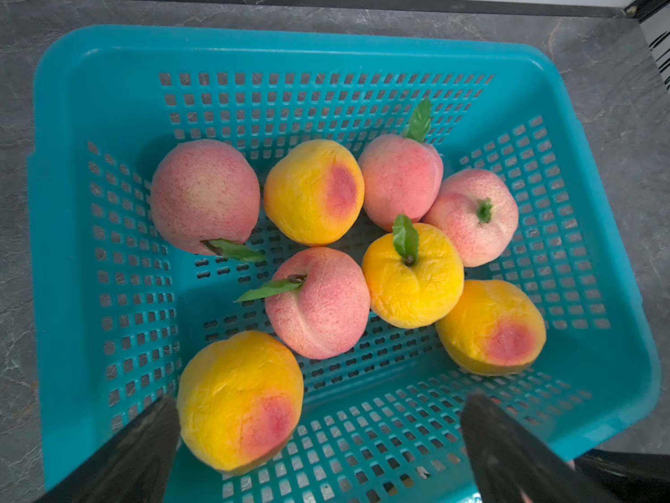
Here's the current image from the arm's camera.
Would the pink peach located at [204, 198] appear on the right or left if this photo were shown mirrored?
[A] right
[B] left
[A]
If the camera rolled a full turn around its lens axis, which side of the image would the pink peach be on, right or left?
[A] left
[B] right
[A]
